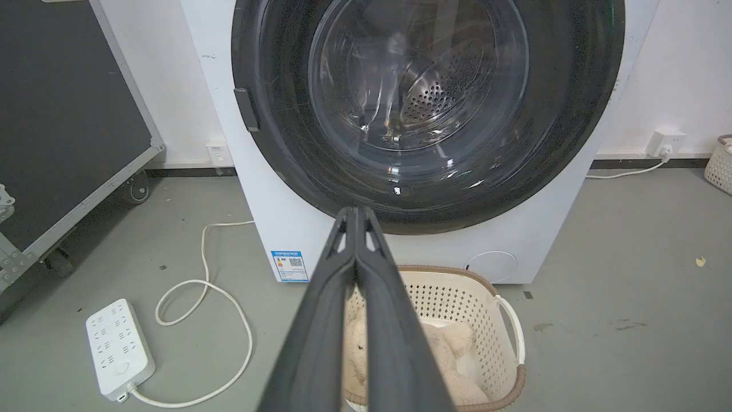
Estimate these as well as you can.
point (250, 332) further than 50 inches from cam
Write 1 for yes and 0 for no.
0
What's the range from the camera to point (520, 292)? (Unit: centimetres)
Maybe 67.4 centimetres.
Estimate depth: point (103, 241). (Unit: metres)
It's 0.921 metres away.
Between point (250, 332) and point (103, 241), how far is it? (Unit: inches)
They're about 28.1 inches apart.
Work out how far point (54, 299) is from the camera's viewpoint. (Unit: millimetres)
Its depth is about 734 millimetres.
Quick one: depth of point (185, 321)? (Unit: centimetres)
Roughly 66.1 centimetres.
